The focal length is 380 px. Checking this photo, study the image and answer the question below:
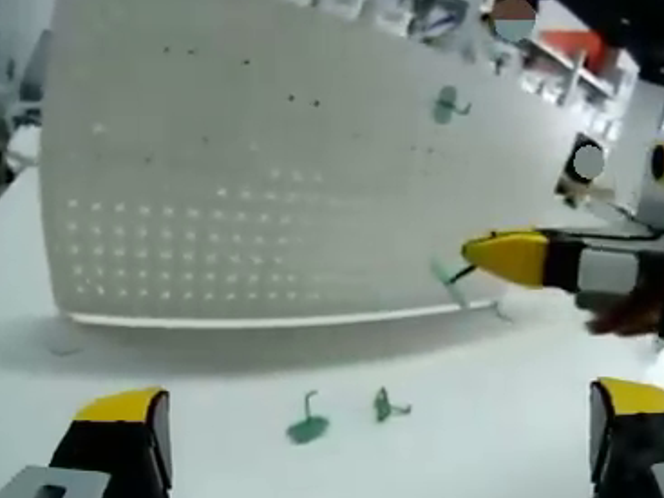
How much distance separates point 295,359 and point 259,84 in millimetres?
305

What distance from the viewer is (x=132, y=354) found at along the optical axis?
375 millimetres

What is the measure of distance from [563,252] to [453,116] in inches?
11.65

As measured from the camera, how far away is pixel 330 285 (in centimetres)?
49.0

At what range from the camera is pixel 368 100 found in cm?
37.3

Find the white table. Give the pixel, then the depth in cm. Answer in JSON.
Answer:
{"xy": [223, 491], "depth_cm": 27.5}

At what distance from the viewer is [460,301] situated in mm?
620

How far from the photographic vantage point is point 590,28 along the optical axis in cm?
322.4

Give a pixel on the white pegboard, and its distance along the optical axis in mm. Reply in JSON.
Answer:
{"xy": [243, 160], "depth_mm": 361}

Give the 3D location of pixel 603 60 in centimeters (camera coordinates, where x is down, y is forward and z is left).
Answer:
(-227.7, 345.5, -332.3)

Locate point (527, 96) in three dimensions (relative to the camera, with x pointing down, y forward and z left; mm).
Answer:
(-204, 445, -264)

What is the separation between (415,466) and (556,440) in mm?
203

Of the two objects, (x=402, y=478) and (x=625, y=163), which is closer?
(x=402, y=478)

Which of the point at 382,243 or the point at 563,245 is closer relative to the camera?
the point at 563,245

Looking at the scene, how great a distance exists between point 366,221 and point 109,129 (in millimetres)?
301

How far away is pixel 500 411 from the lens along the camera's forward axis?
428mm

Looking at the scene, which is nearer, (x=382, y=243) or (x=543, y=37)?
(x=382, y=243)

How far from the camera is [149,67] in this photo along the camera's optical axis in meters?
0.281

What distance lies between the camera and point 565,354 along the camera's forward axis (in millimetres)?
562
